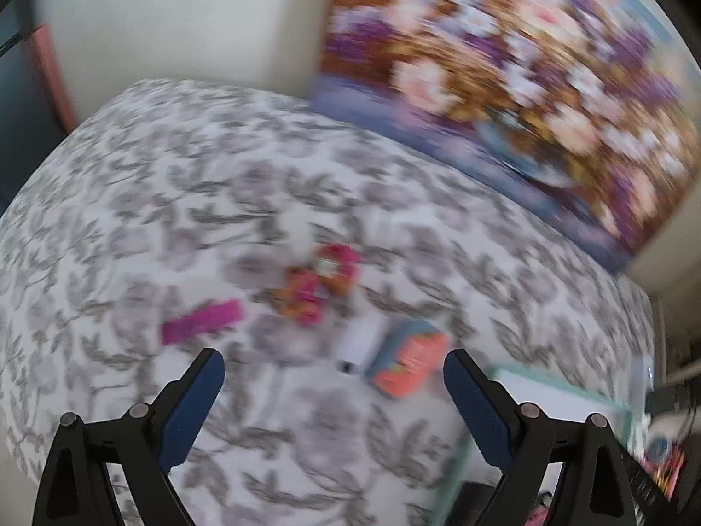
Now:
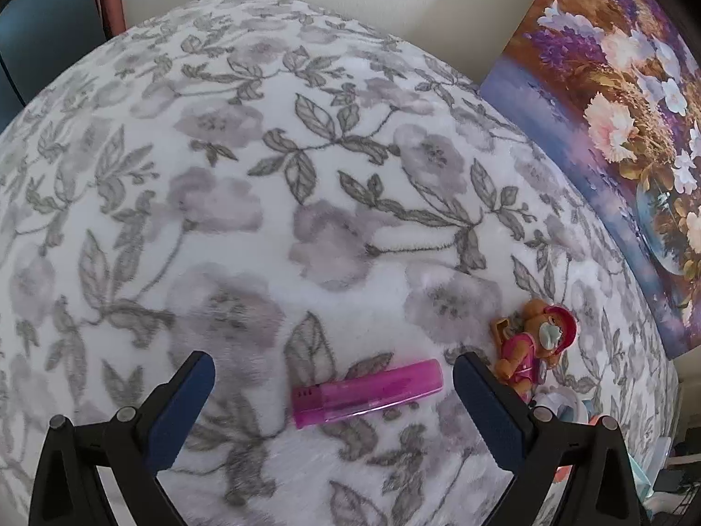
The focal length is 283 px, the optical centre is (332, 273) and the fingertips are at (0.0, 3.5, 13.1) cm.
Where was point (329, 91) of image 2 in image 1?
[192, 156]
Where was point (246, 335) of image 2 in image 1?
[142, 303]
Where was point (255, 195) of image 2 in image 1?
[147, 233]
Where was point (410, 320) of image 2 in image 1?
[224, 279]
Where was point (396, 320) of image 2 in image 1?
[215, 280]
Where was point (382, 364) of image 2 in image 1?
[205, 305]
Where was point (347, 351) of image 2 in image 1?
[189, 302]
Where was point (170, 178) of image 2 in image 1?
[108, 235]
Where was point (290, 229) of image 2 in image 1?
[161, 246]
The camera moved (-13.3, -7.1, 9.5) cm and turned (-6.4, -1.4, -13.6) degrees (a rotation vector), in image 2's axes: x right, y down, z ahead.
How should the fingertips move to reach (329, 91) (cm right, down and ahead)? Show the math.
Match in image 1: (192, 156)
Lens distortion: too large to triangulate
Depth ~ 21.0 cm
Right of the camera ~ -0.2 cm
Down from the camera ~ -15.8 cm
From the fingertips = (right, down, depth) - fingertips = (-0.2, -15.8, 21.0) - (0.0, 3.5, 13.1) = (-0.2, -19.3, 7.9) cm
If I closed now, would that point be between the fingertips? no
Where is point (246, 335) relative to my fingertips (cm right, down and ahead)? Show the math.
Match in image 1: (142, 303)
Lens distortion: large, but it mostly cancels out here
Corrected for the turn = (142, 303) rotated by (6.4, 1.4, 13.6) degrees = (153, 227)
Disparity in y = 227 - 335 = -108 px
Pixels from centre = 227 - 273 = -46 px
Depth = (focal length * move down - pixels from centre * move ahead) / disparity = (283 * (-7.1) - (-46) * 9.5) / (-108) = (-2009.3 - (-437)) / (-108) = -1572.3 / (-108) = 14.6 cm
Right of the camera ~ -4.6 cm
Down from the camera ~ 3.3 cm
From the fingertips = (right, down, depth) - fingertips = (-4.6, 3.3, 14.6) - (0.0, 3.5, 13.1) = (-4.6, -0.2, 1.5) cm
If I closed now, would that point be between the fingertips? maybe
